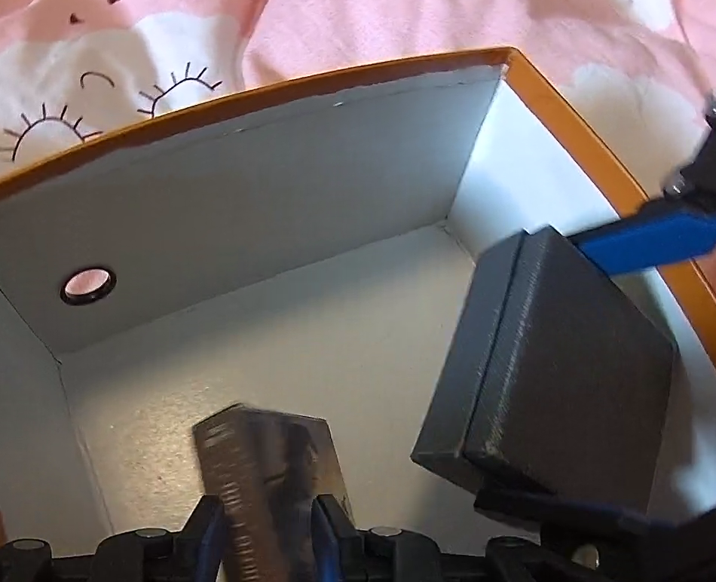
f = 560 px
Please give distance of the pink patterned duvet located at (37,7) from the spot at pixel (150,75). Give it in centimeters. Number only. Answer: 11.1
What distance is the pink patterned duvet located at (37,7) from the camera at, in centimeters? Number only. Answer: 31.1
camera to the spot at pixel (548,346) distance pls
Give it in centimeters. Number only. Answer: 14.0
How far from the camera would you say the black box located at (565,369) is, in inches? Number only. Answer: 5.5
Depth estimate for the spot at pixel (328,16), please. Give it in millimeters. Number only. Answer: 311
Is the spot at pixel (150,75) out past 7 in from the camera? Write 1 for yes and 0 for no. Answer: 1
